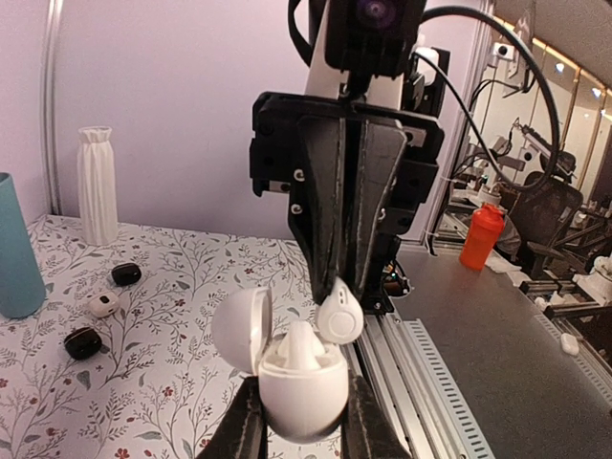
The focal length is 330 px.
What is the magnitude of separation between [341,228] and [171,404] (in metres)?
0.345

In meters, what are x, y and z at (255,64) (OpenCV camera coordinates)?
(-0.102, -0.348, 0.644)

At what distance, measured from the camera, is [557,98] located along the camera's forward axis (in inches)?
125.72

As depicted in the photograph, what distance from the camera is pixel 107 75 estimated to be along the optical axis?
604 mm

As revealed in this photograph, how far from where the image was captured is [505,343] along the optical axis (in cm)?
51.3

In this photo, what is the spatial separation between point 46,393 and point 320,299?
41.0 centimetres

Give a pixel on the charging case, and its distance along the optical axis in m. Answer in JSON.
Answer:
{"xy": [304, 397], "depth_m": 0.069}

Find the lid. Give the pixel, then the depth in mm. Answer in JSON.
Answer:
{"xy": [239, 330], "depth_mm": 85}

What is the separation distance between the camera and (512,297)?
67.2 cm

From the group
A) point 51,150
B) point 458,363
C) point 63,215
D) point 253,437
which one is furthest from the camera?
point 63,215

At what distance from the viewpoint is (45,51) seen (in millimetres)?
527

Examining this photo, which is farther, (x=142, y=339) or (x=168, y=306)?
(x=168, y=306)

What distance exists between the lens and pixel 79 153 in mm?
518

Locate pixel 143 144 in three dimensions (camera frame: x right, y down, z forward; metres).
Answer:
(-0.371, -0.188, 0.686)

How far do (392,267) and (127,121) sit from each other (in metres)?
0.695

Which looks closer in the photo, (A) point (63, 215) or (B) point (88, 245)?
(B) point (88, 245)

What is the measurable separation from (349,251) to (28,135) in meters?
0.817

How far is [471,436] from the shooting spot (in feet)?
1.084

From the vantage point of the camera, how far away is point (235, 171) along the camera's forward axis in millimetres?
740
